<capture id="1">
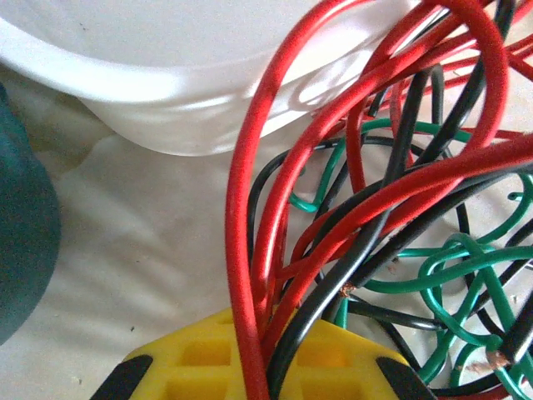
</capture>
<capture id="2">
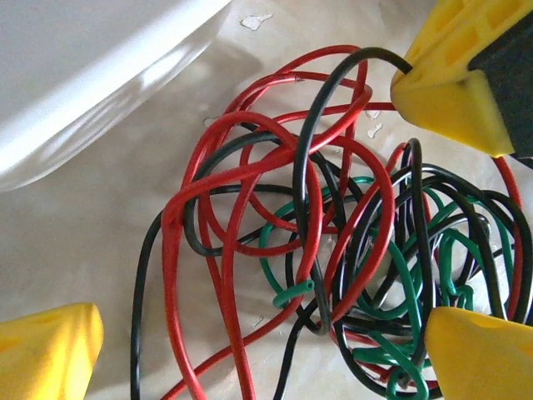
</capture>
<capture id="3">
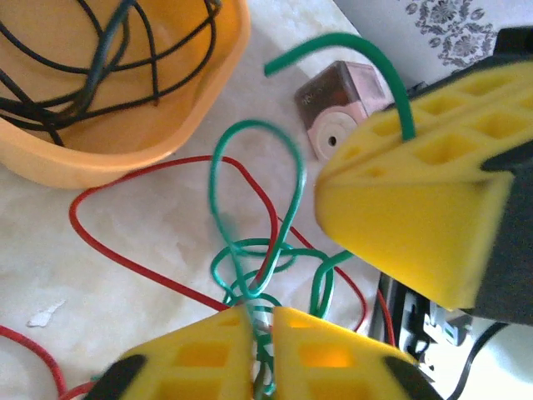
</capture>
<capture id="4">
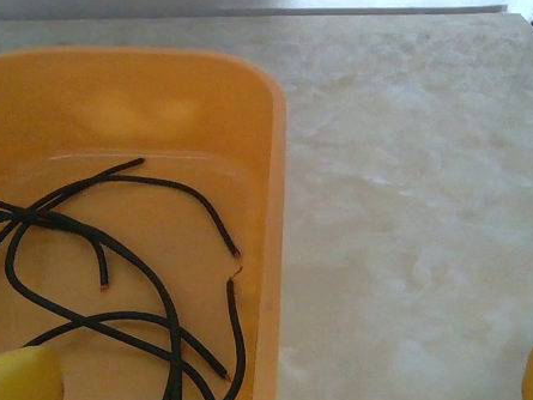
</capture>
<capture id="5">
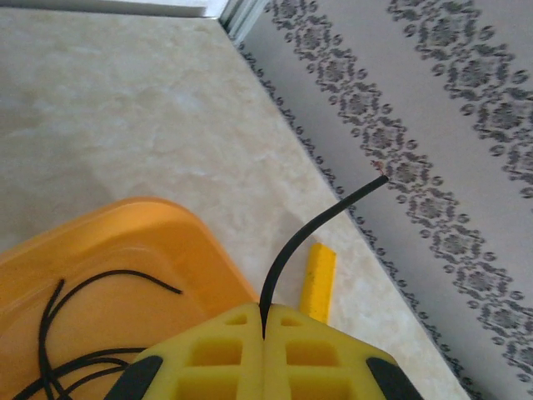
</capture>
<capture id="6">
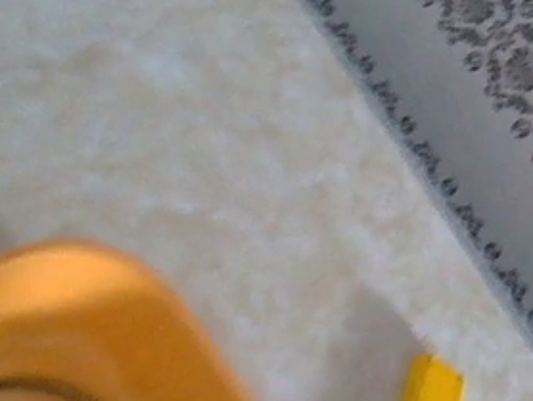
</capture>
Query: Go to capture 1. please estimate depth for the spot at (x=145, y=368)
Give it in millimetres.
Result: approximately 60 millimeters
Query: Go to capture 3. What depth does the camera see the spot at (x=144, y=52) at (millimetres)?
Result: approximately 213 millimeters
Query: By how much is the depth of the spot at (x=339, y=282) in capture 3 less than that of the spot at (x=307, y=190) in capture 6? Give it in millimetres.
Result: 188 millimeters
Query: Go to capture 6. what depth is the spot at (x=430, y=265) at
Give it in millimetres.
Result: approximately 475 millimeters
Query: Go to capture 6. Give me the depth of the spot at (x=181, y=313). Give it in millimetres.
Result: approximately 295 millimeters
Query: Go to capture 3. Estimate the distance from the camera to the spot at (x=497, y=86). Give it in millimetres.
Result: approximately 83 millimeters
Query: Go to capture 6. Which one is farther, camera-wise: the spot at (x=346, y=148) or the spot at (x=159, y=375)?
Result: the spot at (x=346, y=148)
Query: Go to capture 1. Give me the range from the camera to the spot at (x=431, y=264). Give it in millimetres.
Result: approximately 109 millimeters
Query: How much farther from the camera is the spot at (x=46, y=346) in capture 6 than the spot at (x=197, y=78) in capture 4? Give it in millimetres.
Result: 86 millimeters
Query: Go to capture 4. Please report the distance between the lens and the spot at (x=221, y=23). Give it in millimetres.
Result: approximately 405 millimeters
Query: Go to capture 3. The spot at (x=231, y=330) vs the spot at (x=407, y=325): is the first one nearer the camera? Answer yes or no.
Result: yes
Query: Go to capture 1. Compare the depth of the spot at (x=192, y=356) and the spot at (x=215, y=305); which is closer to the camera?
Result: the spot at (x=192, y=356)
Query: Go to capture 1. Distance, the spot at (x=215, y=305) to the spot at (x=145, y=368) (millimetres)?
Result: approximately 49 millimeters
